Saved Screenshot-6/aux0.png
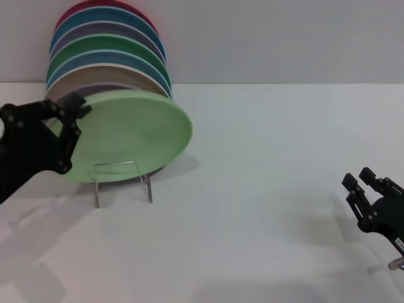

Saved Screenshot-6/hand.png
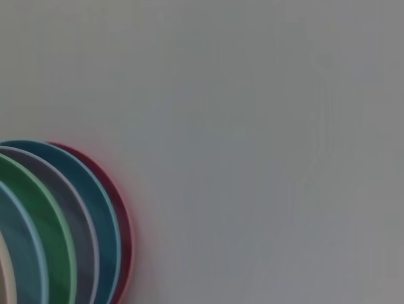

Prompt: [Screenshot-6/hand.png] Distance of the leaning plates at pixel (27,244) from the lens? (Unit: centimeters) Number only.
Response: 43.6

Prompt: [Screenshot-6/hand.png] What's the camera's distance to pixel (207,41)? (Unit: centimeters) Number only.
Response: 52.6

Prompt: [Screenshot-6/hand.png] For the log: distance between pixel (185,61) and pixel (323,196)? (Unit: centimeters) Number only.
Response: 16.9

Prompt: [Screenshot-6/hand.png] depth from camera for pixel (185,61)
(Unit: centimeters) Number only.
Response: 53.7

